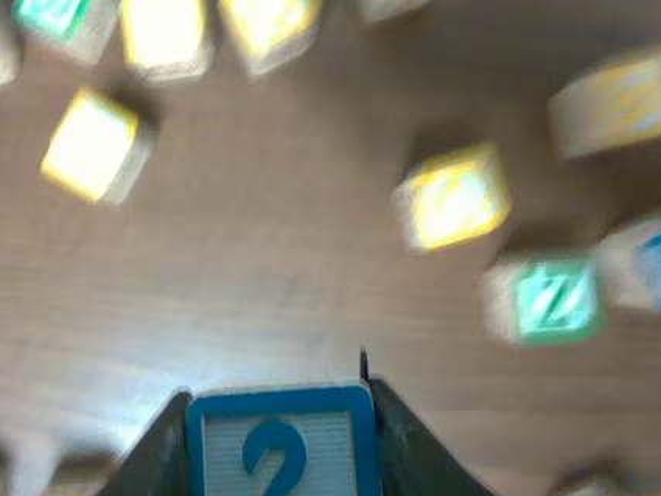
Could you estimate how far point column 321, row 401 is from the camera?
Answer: 0.080m
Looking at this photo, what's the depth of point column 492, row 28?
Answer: 0.243m
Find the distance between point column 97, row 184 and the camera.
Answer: 0.201m
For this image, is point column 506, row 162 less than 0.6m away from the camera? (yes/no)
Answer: Yes
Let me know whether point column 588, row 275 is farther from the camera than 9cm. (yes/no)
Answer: Yes
